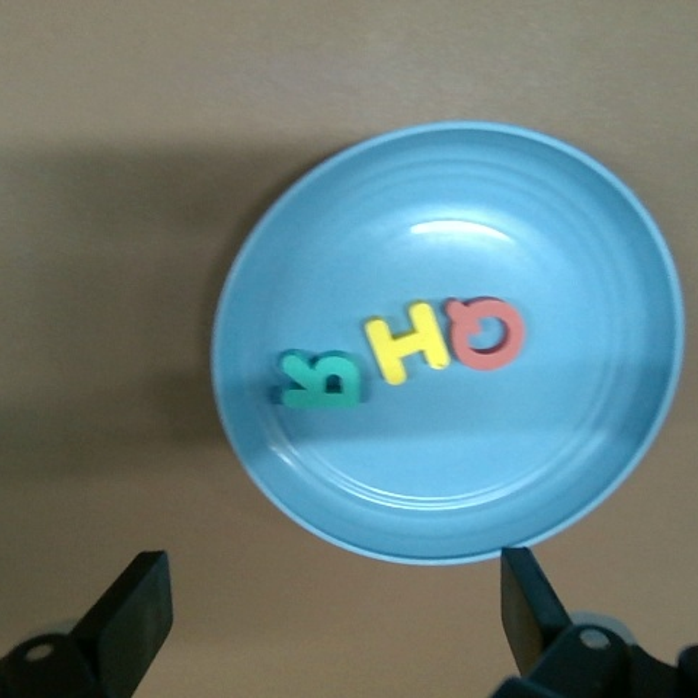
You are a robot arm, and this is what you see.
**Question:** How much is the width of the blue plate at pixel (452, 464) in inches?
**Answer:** 7.7 in

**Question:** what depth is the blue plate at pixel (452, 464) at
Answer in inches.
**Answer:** 10.7 in

